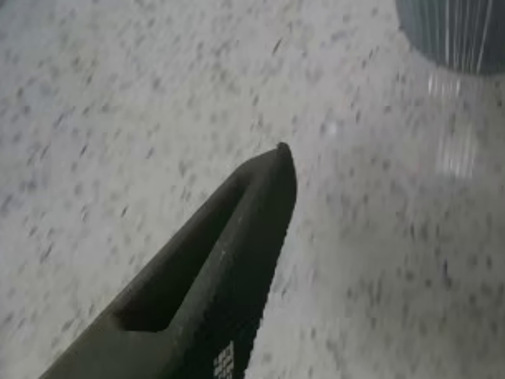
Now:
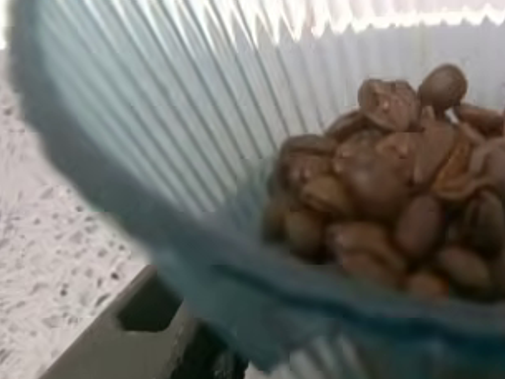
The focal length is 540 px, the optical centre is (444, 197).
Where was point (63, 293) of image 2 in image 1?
out of view
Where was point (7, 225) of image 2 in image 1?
out of view
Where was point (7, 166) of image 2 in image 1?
out of view
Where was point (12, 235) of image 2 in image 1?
out of view
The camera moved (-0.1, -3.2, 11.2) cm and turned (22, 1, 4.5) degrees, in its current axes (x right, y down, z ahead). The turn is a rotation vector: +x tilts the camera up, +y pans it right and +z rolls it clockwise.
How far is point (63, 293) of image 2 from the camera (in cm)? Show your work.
Same point in image 1: out of view, so can't triangulate
Depth by eye: about 14.2 cm
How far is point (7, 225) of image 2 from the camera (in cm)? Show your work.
Same point in image 1: out of view, so can't triangulate
Depth by eye: about 15.7 cm
